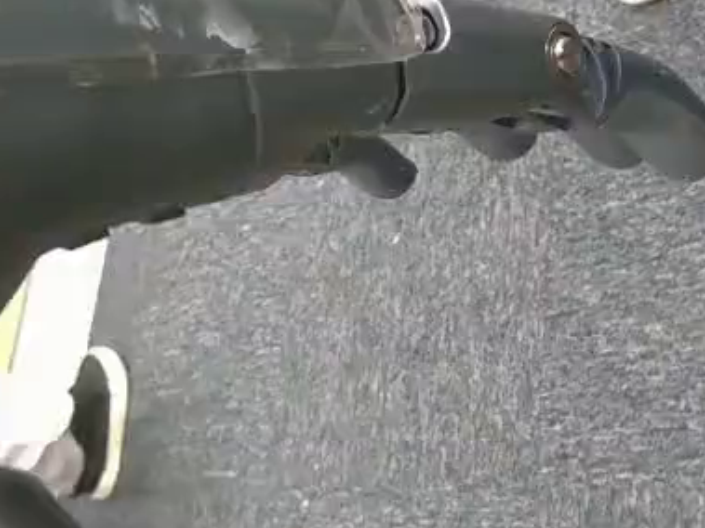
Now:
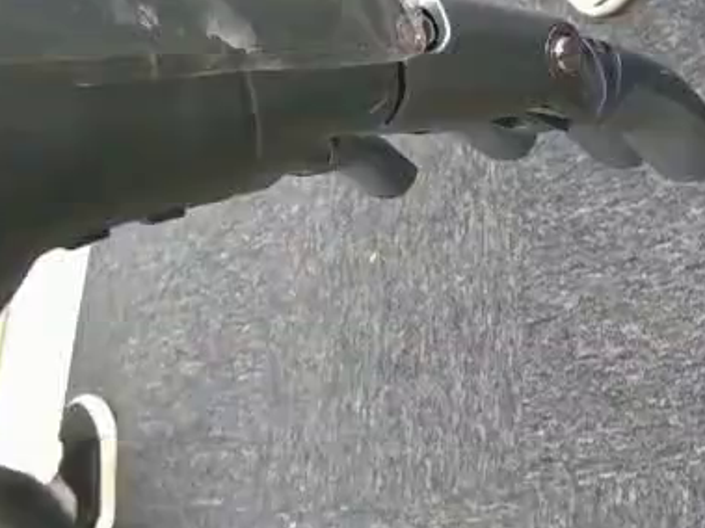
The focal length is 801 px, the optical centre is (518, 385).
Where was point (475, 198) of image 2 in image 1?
[502, 184]
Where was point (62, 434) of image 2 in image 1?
[74, 388]
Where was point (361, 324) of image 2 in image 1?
[382, 305]
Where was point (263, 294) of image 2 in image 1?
[284, 269]
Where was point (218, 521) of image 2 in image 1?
[231, 493]
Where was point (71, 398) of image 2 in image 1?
[87, 353]
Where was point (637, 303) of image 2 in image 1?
[661, 303]
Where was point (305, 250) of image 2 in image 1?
[329, 226]
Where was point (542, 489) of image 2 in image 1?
[556, 485]
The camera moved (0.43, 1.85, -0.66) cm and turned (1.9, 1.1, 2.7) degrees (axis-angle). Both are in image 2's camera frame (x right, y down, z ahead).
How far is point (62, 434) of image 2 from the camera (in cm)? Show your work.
Match in image 1: (74, 388)
Lens distortion: small
Without the rotation = (74, 388) rotated by (-1.9, -1.1, -2.7) degrees = (54, 436)
Parallax in x = 54 - 62 = -8 px, too small to triangulate
Depth ≈ 151.8 cm
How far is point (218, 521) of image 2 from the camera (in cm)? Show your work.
Match in image 1: (231, 493)
Lens distortion: small
Without the rotation = (231, 493) rotated by (-1.9, -1.1, -2.7) degrees = (218, 535)
Parallax in y = 535 - 521 = 14 px
Pixels from centre = 535 - 385 = 150 px
Depth = (focal length × move down - pixels from centre × move ahead) / parallax = (801 × 1.85 - 150 × (-0.66)) / 14 = (1481.85 - (-99)) / 14 = 1580.85 / 14 = 112.9 cm
